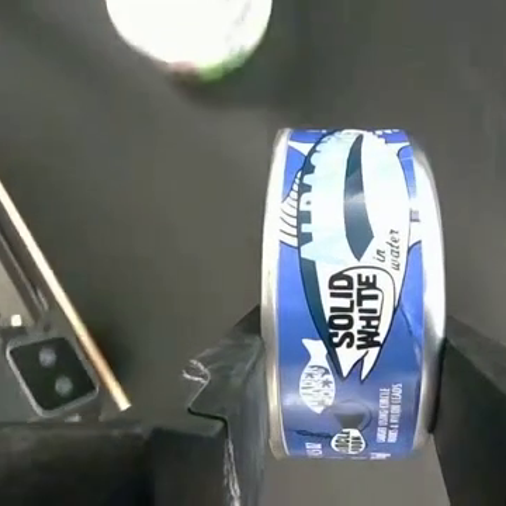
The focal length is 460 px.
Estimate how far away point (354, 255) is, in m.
0.08
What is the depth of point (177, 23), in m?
0.24
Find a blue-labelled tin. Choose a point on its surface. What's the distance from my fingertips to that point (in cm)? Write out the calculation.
Where the fingertips would meet: pixel (355, 328), depth ≈ 10.9 cm
Blue-labelled tin: pixel (354, 307), depth ≈ 8.2 cm
Forward = object depth - fingertip depth = 8.2 - 10.9 = -2.7 cm
Right of the fingertips ≈ -0.3 cm
Down from the fingertips ≈ -0.8 cm
Total distance = sqrt(forward^2 + right^2 + down^2) = sqrt((-2.7)^2 + (-0.3)^2 + (-0.8)^2) = 2.8 cm
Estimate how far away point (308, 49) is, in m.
0.26
